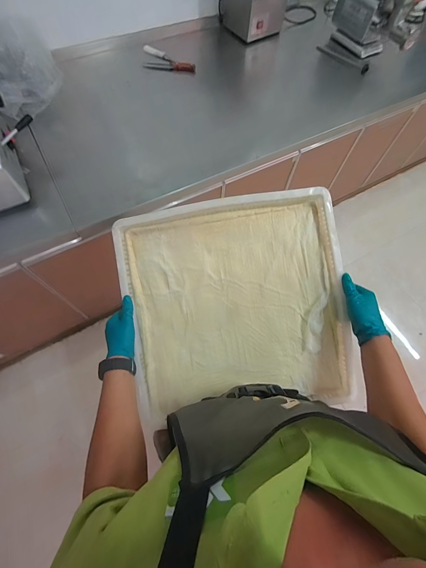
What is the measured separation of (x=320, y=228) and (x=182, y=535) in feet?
1.859

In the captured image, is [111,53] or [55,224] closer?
[55,224]

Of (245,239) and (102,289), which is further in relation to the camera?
(102,289)

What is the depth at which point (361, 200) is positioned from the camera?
6.165 feet

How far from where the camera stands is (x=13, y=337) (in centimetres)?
136.0

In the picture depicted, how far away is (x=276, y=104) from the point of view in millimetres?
1562

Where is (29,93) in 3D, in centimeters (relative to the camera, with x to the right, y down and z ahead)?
(-75.8, -78.9, 111.9)

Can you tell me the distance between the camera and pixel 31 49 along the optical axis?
44.78 inches

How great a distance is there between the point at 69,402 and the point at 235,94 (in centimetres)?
194.5

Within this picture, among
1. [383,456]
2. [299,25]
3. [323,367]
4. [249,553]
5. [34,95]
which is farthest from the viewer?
[299,25]

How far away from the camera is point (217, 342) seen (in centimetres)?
63.1

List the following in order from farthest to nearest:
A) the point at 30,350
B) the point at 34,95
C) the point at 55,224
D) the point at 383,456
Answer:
the point at 30,350 → the point at 34,95 → the point at 55,224 → the point at 383,456

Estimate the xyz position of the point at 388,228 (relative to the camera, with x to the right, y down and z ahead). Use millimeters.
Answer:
(1165, -372, 1802)

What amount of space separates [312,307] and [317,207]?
0.224m

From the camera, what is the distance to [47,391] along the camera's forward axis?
1402 millimetres

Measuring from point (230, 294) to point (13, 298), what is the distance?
1252 millimetres

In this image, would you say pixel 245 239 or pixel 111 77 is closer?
pixel 245 239

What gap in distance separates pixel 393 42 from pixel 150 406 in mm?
1948

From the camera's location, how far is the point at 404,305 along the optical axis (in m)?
1.673

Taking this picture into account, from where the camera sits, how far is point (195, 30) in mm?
1398

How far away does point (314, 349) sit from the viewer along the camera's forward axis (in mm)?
614

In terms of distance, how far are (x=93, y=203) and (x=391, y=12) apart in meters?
1.555

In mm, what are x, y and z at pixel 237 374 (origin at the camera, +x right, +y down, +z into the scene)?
(58, 210, 629)
